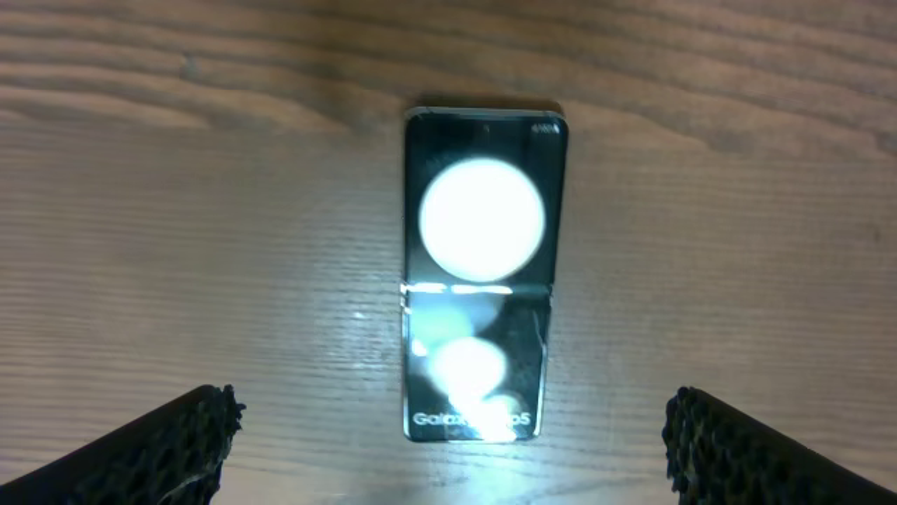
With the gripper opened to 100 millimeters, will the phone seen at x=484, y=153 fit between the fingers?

Yes.

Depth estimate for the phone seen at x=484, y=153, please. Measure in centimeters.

19 centimeters.

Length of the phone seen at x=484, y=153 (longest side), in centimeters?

16 centimeters.

